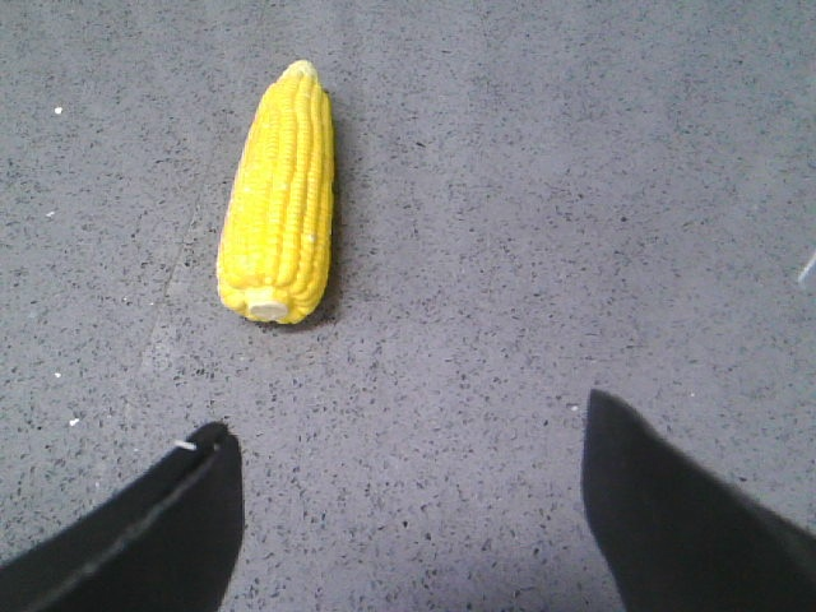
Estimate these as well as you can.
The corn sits 18.5cm from the gripper's fingertips.
